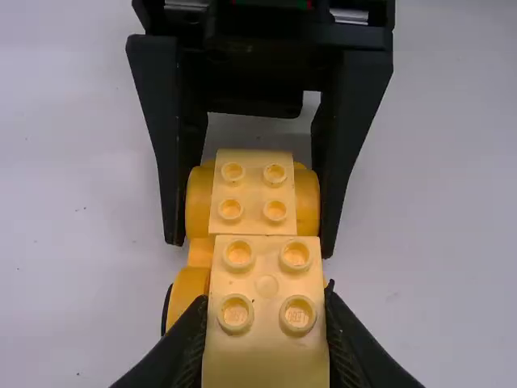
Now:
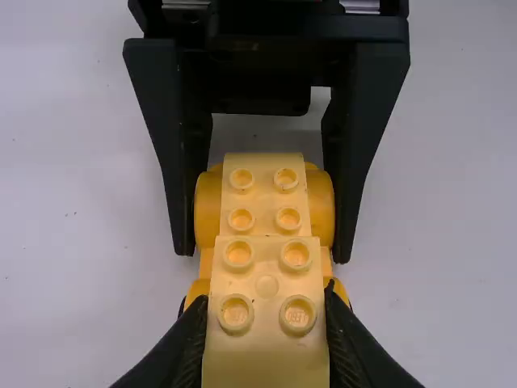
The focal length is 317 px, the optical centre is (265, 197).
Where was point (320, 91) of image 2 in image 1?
[311, 96]
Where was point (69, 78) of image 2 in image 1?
[72, 78]
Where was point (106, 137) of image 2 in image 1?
[105, 135]
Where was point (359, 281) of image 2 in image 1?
[342, 274]
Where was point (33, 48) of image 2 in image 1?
[38, 50]
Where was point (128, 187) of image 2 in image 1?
[124, 181]
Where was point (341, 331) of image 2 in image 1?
on the gripper
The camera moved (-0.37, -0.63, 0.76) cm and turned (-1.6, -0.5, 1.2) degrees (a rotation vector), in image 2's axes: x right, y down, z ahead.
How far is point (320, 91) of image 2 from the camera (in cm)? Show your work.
Match in image 1: (311, 96)
Lens distortion: small
Corrected for the turn = (311, 96) rotated by (1.6, 0.5, -1.2) degrees = (312, 85)
Shift in x = 312 - 320 = -8 px, too small to triangulate
Depth ≈ 19.9 cm
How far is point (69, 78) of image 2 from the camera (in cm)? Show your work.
Match in image 1: (72, 78)
Lens distortion: small
Corrected for the turn = (72, 78) rotated by (1.6, 0.5, -1.2) degrees = (71, 73)
Shift in y = 73 - 78 = -5 px, too small to triangulate
Depth ≈ 20.3 cm
